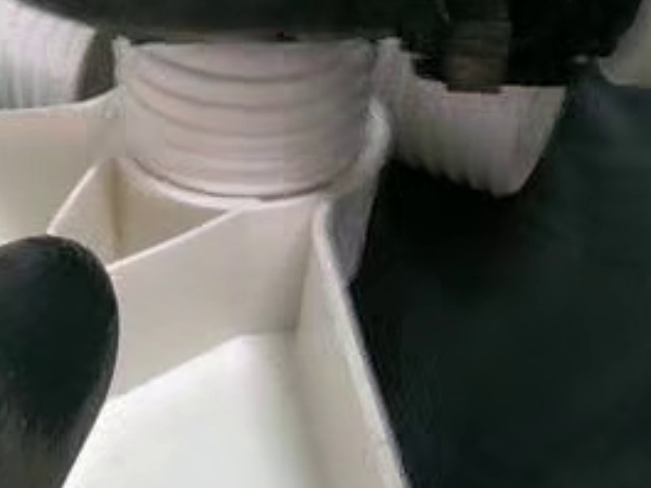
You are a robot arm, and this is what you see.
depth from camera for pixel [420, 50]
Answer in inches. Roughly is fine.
Roughly 6 inches

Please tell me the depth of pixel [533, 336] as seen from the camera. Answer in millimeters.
Roughly 196 millimeters

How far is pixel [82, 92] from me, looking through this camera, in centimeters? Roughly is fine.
Roughly 20 centimeters

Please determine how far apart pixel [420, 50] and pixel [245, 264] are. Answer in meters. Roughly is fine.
Roughly 0.05 meters

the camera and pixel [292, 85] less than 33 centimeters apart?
Yes

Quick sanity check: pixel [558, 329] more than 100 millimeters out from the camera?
Yes

